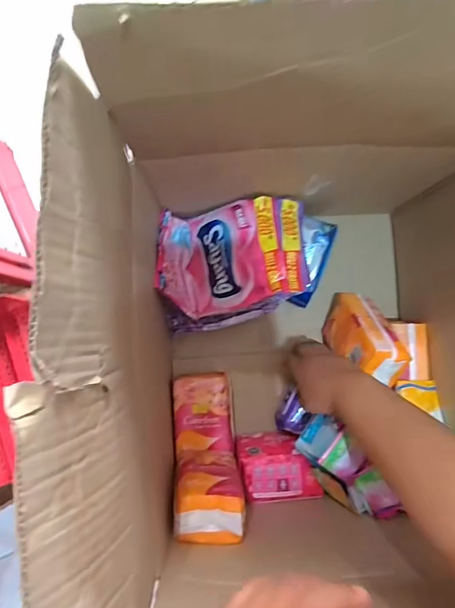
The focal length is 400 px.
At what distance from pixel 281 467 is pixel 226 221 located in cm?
33.9

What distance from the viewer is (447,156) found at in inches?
20.18

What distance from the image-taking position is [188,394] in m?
0.552

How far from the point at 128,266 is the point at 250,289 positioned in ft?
0.594

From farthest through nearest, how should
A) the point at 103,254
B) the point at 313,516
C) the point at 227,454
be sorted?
the point at 227,454
the point at 313,516
the point at 103,254

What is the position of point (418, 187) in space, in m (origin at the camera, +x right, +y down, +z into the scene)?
(0.278, -0.170, 0.578)

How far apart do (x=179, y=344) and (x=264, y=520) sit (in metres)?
0.470

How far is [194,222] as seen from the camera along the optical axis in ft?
1.902

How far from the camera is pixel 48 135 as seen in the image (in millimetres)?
208

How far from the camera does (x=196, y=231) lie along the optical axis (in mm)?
574

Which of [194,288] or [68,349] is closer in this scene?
[68,349]

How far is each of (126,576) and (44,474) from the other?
0.110 metres

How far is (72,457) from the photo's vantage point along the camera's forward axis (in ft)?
0.774

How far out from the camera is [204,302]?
21.49 inches

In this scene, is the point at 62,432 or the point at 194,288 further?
the point at 194,288

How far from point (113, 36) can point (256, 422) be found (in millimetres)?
846

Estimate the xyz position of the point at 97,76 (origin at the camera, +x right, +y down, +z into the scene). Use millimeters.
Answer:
(-83, -145, 253)

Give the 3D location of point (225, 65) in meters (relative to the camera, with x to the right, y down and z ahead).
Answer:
(-0.002, -0.156, 0.259)

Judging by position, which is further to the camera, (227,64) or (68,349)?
(227,64)

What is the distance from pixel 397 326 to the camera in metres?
0.554

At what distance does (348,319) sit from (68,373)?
42.2cm

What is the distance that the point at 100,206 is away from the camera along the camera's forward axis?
274 mm

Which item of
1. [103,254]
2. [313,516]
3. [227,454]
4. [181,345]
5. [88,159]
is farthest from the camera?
[181,345]
